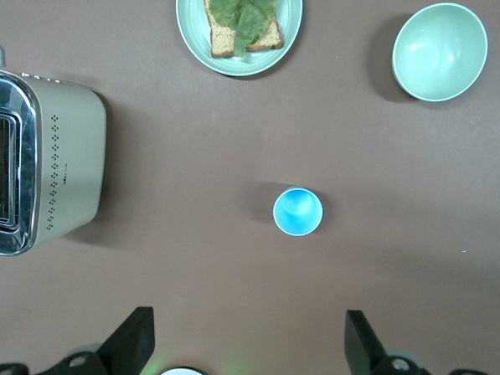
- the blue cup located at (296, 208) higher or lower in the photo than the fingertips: higher
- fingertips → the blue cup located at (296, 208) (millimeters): 431
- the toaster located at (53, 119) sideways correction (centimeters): left 28
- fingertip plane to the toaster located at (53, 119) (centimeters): 28
